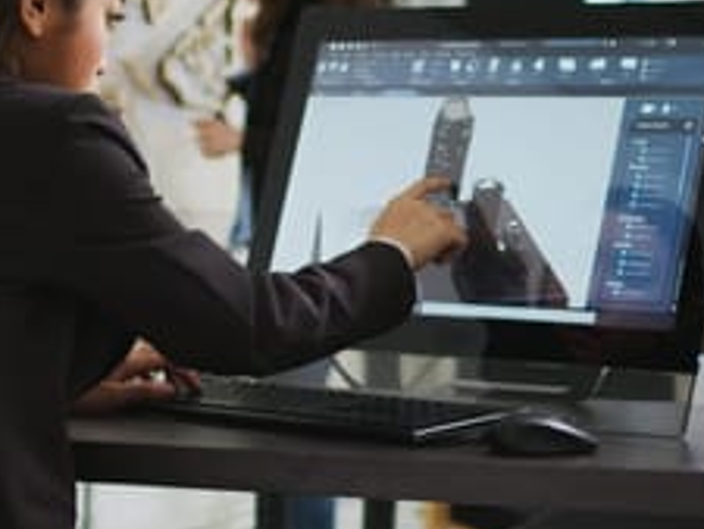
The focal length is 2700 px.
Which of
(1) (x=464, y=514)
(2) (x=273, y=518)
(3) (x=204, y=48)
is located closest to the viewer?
(2) (x=273, y=518)

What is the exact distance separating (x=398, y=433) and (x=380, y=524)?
2.11m

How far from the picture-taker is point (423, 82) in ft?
7.64

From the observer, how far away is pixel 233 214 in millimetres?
6586

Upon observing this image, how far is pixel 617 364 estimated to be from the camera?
7.12 feet

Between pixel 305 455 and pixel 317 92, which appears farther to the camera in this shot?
pixel 317 92

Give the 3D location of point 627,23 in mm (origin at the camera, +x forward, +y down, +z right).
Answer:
(2237, -200, 229)

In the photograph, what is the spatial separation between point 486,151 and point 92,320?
46 centimetres

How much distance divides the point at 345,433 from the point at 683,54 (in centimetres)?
45

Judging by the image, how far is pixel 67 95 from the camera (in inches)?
74.2

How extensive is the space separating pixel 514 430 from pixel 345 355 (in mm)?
496

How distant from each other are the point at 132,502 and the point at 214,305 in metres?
5.00

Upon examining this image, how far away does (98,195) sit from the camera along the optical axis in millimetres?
1855

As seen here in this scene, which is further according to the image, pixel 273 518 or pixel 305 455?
pixel 273 518

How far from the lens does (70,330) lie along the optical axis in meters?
1.89

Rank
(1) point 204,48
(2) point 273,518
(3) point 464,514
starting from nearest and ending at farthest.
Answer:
(2) point 273,518 < (3) point 464,514 < (1) point 204,48

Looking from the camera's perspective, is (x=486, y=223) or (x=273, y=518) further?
(x=273, y=518)

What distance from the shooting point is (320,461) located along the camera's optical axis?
74.5 inches

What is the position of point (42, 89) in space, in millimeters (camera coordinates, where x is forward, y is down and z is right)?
(1898, -124, -218)

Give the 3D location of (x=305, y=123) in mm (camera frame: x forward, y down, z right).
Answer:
(2396, -125, -42)

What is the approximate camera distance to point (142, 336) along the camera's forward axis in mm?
1930

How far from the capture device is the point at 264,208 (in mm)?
2417

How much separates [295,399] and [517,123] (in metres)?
0.30
